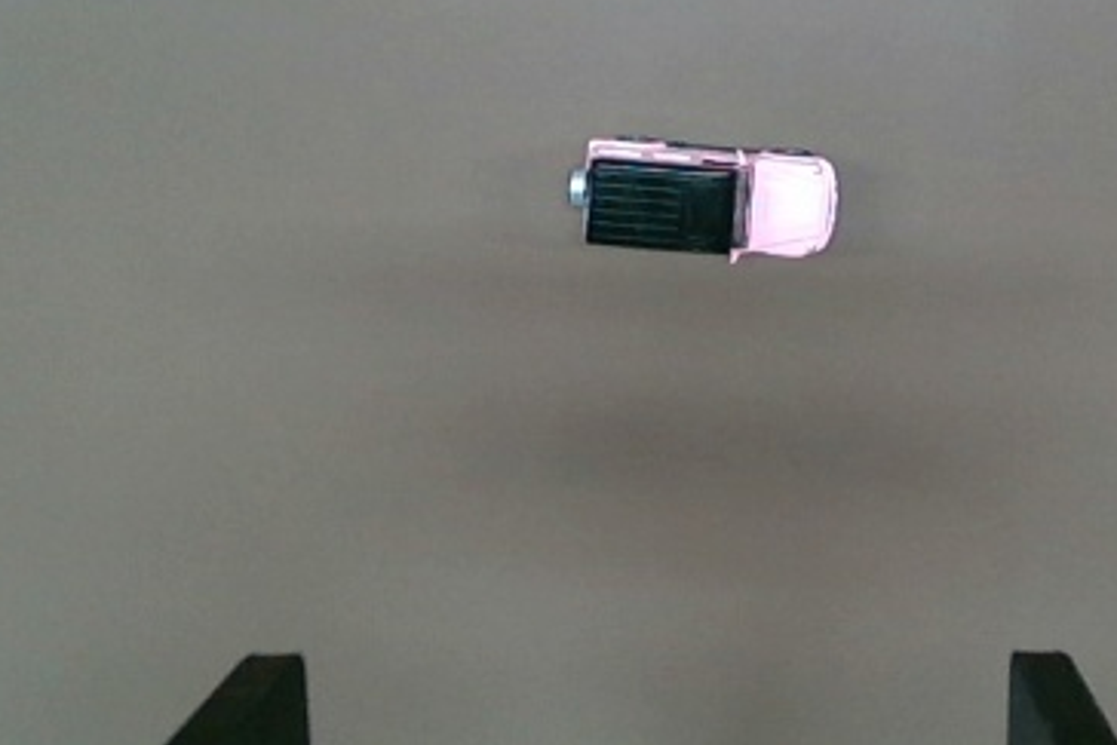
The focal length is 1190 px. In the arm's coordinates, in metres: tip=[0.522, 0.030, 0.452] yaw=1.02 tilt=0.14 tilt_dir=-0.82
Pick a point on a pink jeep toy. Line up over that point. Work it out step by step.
Pink jeep toy: pixel (707, 203)
Going straight down, the gripper lands at: (749, 145)
Offset right in the image ≈ -0.019 m
Offset up in the image ≈ -0.022 m
Image right, in the arm's axes = (cos(yaw), sin(yaw)) = (cos(1.02), sin(1.02)) = (0.523, 0.852)
Image up, in the arm's axes = (-sin(yaw), cos(yaw)) = (-0.852, 0.523)
Move = offset right × image right + offset up × image up = -0.019 × (0.523, 0.852) + (-0.022) × (-0.852, 0.523) = (0.009, -0.028) m
New position = tip + move = (0.522, 0.030) + (0.009, -0.028) = (0.531, 0.002) m
Length of the move = √(0.009² + (-0.028)²) = 0.029 m
Lined up before moving (within 0.02 m)? 0.029 ≥ 0.02, so no
